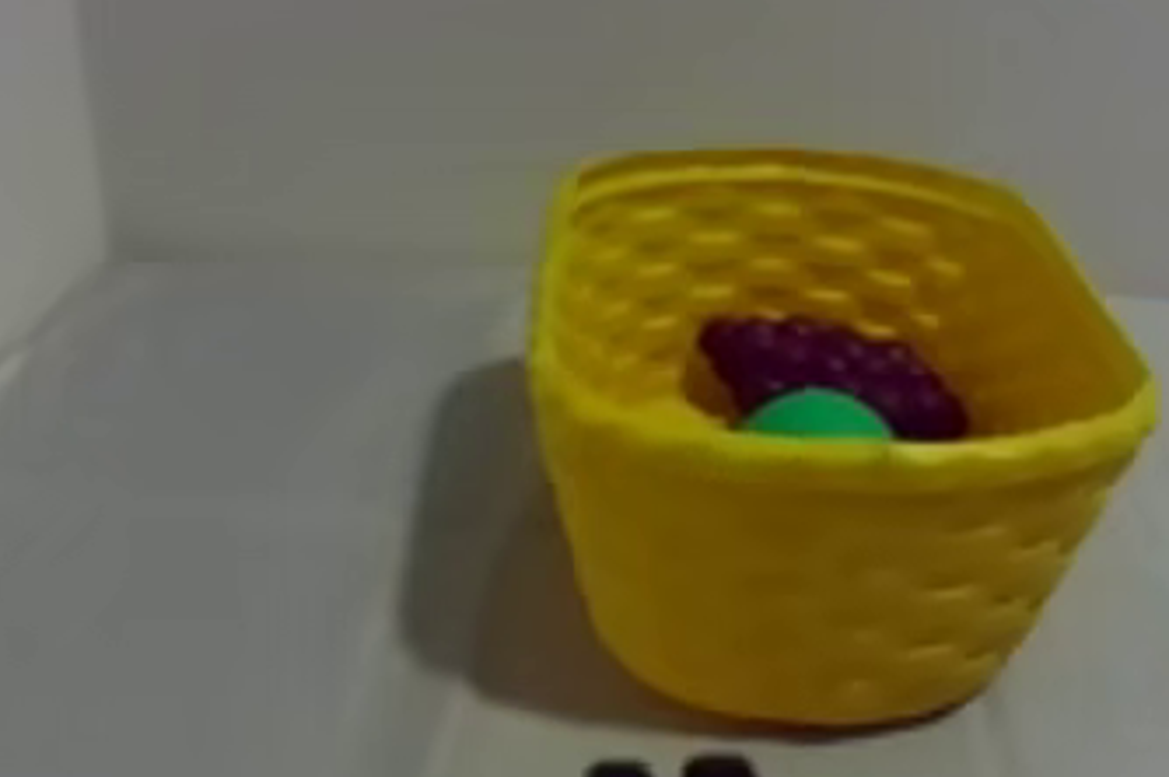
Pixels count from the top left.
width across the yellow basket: 0.170 m.
